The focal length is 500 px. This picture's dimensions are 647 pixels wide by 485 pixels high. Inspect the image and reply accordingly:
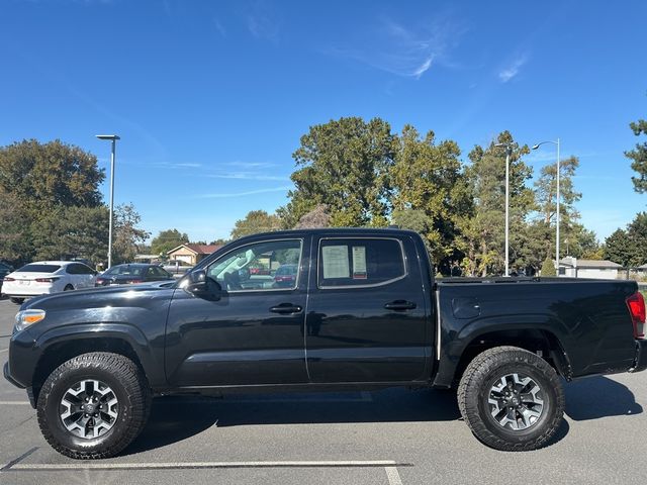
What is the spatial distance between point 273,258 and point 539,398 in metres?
2.80

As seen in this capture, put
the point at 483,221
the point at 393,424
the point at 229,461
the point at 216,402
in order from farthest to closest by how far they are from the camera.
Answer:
the point at 483,221
the point at 216,402
the point at 393,424
the point at 229,461

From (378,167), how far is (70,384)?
42.8 meters

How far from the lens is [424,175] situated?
132 feet

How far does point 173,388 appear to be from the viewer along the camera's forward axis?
450 centimetres

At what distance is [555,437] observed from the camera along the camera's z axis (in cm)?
484

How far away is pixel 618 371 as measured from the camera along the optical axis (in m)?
4.78

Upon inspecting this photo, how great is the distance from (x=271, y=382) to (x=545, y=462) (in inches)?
96.7

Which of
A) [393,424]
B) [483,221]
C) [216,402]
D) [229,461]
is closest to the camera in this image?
[229,461]

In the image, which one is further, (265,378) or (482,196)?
(482,196)

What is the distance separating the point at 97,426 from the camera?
439cm

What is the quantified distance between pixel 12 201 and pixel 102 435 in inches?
1672

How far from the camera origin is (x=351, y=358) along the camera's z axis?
4.50m

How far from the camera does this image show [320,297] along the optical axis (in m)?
4.53

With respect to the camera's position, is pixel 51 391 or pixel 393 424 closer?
pixel 51 391

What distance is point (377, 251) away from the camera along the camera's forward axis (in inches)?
188

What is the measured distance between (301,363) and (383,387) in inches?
32.4

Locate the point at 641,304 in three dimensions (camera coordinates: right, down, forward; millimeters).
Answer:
(3074, 601, 4801)

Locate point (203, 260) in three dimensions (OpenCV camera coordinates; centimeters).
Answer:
(-113, 17, 466)

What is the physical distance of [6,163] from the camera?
51844 mm

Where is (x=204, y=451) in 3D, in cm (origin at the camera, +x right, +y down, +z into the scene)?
(-107, 188, 447)

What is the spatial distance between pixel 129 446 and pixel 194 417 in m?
0.98
